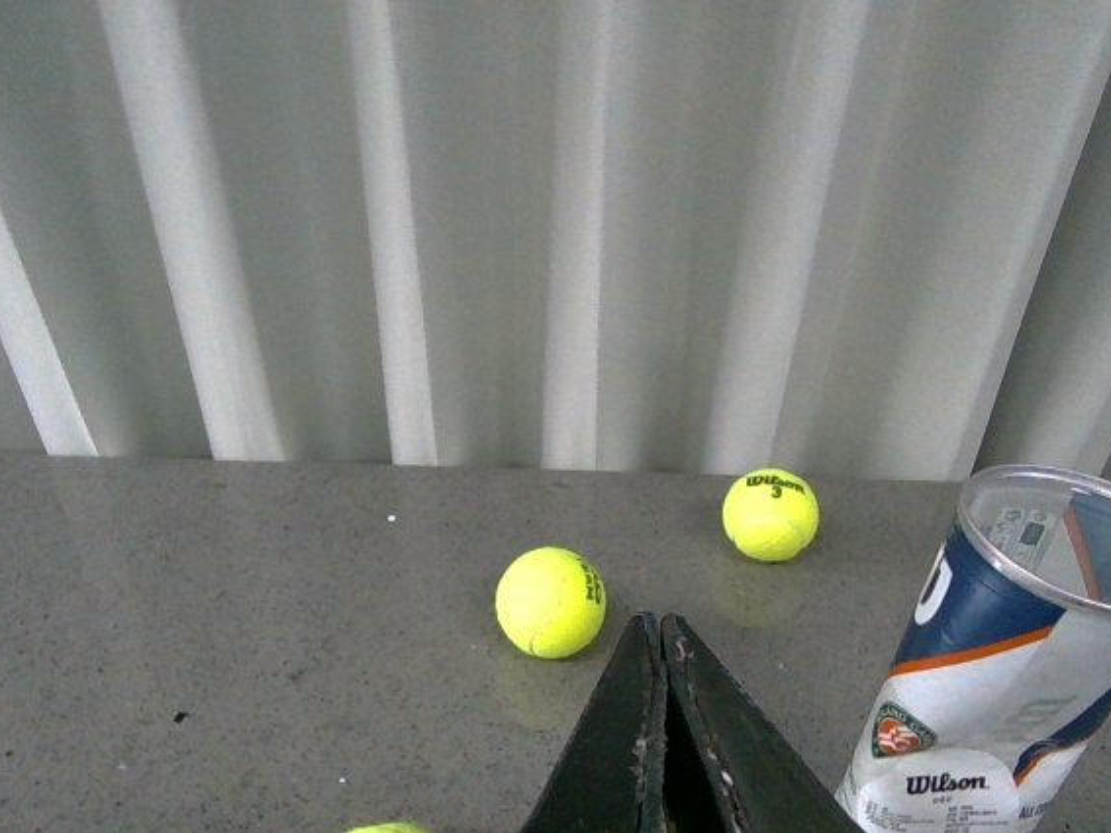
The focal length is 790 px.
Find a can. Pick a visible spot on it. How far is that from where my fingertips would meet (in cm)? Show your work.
Where the fingertips would meet: pixel (641, 646), depth: about 10.2 cm
Can: pixel (1064, 655), depth: about 23.9 cm
Ahead = object depth - fingertip depth = 23.9 - 10.2 = 13.7 cm
Right of the fingertips: about 14.3 cm
Down from the fingertips: about 3.2 cm
Straight-line distance = sqrt(ahead^2 + right^2 + down^2) = sqrt(13.7^2 + 14.3^2 + 3.2^2) = 20.1 cm
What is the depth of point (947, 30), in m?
0.523
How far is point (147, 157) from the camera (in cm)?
53.9
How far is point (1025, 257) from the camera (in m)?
0.580
